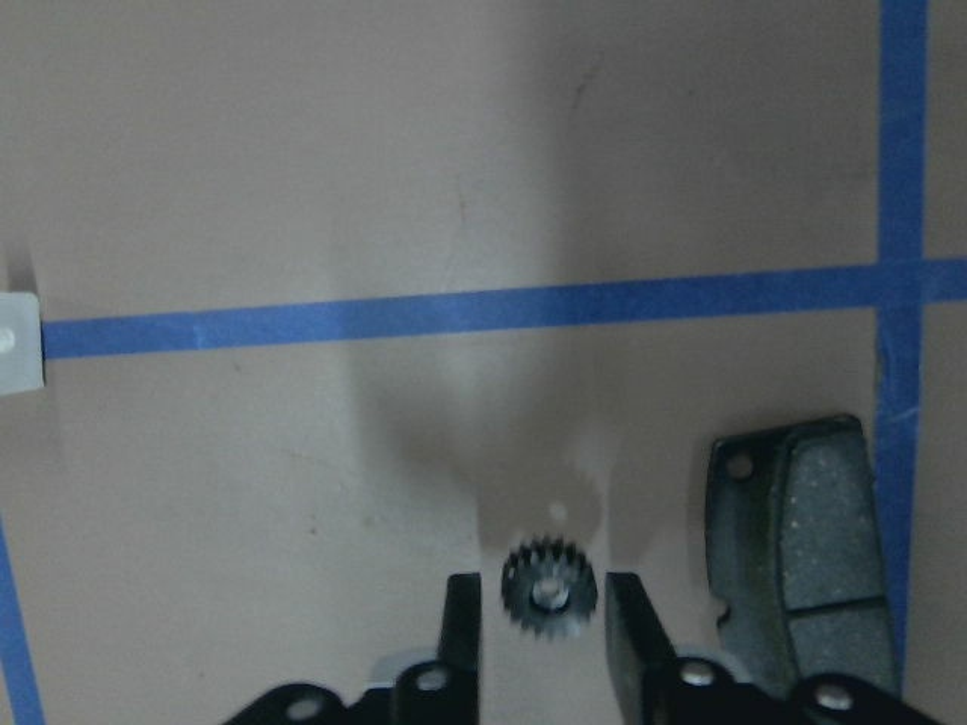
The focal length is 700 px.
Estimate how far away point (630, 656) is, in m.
0.13
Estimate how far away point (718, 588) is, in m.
0.18
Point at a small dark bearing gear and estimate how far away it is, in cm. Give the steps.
Location: (549, 589)
Edges: (549, 538), (549, 636)
Size in the image = 636 - 538 = 98 px
Real size ≈ 2.5 cm
Distance from the camera = focal length × real size / size in the image = 700 × 2.5 / 98 = 17.9 cm
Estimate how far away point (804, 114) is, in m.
0.16
